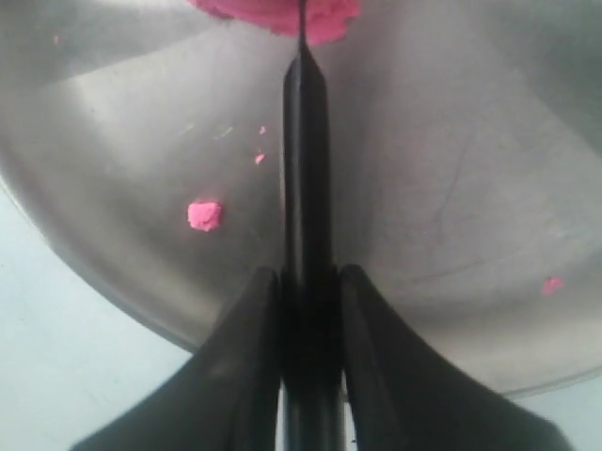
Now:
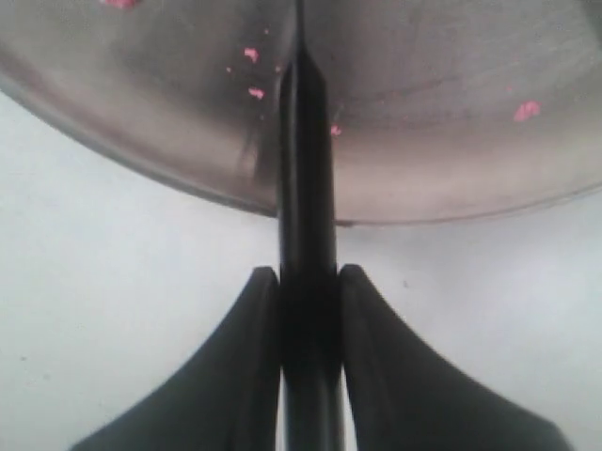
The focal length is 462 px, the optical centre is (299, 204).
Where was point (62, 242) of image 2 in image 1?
hidden
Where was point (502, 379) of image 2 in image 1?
out of view
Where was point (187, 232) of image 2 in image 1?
hidden
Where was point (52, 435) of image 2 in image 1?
out of view
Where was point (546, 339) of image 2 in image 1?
out of view
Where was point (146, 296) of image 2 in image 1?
out of view
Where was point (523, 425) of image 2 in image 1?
on the gripper
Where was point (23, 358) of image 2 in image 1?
out of view
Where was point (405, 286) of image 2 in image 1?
out of view
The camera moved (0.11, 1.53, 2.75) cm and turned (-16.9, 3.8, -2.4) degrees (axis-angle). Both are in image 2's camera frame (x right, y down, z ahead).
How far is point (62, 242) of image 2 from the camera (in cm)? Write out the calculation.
Same point in image 1: hidden, so can't triangulate
Estimated depth ≈ 15.8 cm
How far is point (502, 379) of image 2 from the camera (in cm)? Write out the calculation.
Same point in image 1: out of view, so can't triangulate
Estimated depth ≈ 18.9 cm
